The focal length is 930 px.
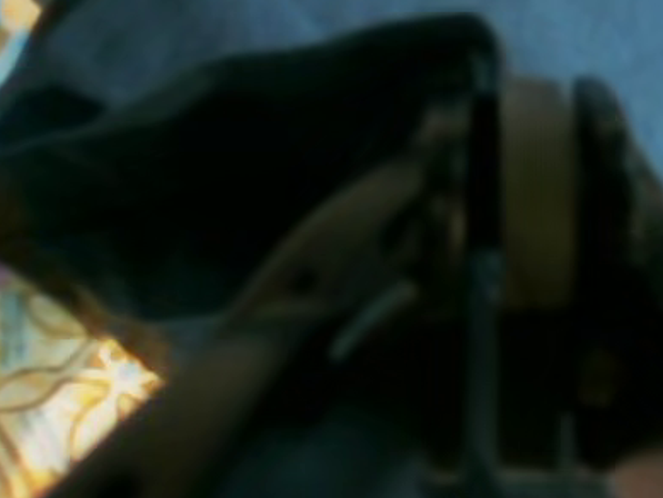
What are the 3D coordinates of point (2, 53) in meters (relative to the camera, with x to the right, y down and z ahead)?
(-0.055, -0.034, 0.173)

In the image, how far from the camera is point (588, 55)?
241mm

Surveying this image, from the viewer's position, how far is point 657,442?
85mm

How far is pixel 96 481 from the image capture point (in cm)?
7.0

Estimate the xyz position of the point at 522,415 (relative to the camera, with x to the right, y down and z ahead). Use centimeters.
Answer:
(2.1, 1.8, 10.0)

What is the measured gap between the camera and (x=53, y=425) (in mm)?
182

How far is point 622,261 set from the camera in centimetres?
8.6

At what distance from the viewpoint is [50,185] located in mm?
171

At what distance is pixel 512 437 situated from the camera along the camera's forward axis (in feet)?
0.333

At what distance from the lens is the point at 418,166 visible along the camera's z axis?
99mm

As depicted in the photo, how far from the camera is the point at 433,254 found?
0.090m

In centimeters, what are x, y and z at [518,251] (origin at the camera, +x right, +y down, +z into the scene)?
(2.0, 0.0, 9.8)
